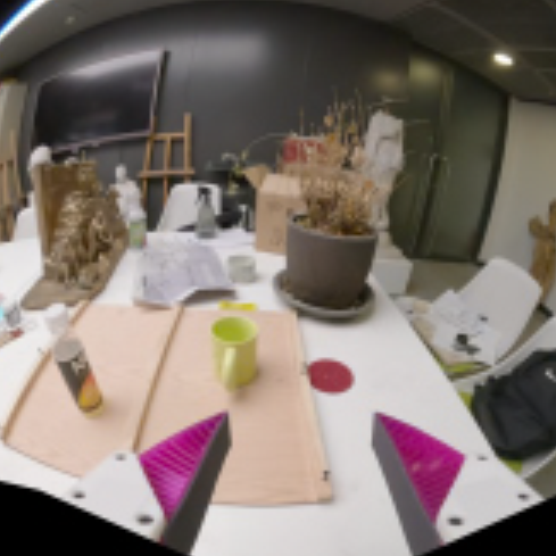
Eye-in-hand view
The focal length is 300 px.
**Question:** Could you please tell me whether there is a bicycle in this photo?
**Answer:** No, there is no bicycle in view.

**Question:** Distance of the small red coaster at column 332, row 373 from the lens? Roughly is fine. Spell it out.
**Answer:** fifty-three centimetres

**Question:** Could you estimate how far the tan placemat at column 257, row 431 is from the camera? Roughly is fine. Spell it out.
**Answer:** forty centimetres

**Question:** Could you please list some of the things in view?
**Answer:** There is a mug, a potted dried plant, a spray bottle, a cardboard box, a sculpture, an easel, white chairs, a black bag and a wall-mounted screen.

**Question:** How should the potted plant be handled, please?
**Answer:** Hold the pot, not the brittle stems.

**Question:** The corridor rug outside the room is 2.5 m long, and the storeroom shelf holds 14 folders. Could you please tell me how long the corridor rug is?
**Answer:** The corridor rug is 2.5 m long.

